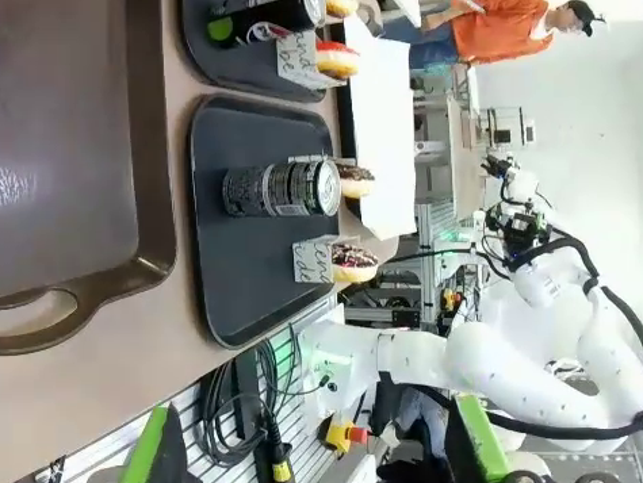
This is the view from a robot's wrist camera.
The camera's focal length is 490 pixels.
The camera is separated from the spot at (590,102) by 381.0 centimetres.
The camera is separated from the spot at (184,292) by 45.1 centimetres.
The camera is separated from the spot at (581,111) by 387.4 centimetres.
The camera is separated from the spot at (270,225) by 59.1 centimetres.
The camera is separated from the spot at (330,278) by 62.9 centimetres.
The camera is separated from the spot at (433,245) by 241.7 centimetres.
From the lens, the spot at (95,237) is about 34.3 centimetres away.
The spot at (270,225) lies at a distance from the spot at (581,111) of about 421.9 centimetres.
